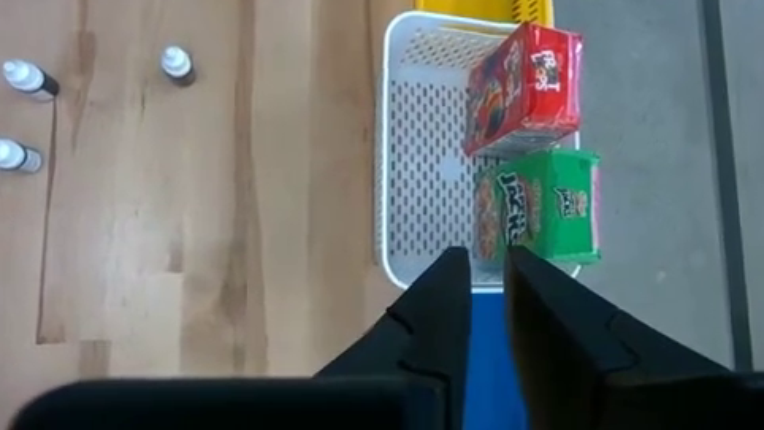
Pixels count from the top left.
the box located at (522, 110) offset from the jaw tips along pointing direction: 24.2 centimeters
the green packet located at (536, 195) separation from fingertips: 24.3 centimeters
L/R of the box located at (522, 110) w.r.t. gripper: right
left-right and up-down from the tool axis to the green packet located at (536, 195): right by 4.9 centimeters and down by 7.3 centimeters
